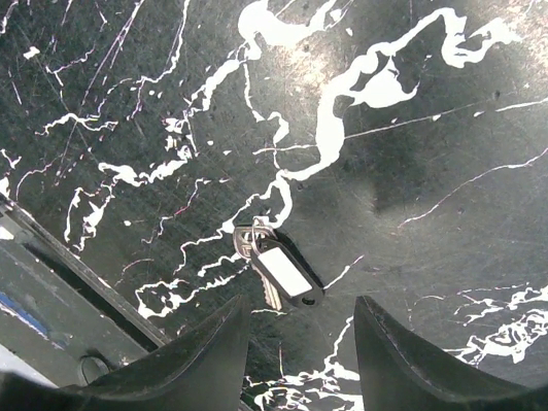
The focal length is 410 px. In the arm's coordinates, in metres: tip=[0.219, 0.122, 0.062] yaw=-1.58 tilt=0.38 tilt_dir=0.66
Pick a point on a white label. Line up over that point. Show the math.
White label: at (274, 260)
Going straight down, the gripper lands at: (328, 236)
Gap right in the image ≈ -0.026 m
Gap up in the image ≈ -0.015 m
Image right, in the arm's axes = (cos(yaw), sin(yaw)) = (cos(-1.58), sin(-1.58)) = (-0.009, -1.000)
Image up, in the arm's axes = (-sin(yaw), cos(yaw)) = (1.000, -0.009)
Move = gap right * image right + gap up * image up = -0.026 * (-0.009, -1.000) + (-0.015) * (1.000, -0.009) = (-0.015, 0.026) m
Target = tip + move = (0.219, 0.122) + (-0.015, 0.026) = (0.204, 0.148) m
Distance to move = sqrt((-0.015)^2 + 0.026^2) = 0.030 m
Lined up to begin with (within 0.02 m)? 0.030 >= 0.02, so no
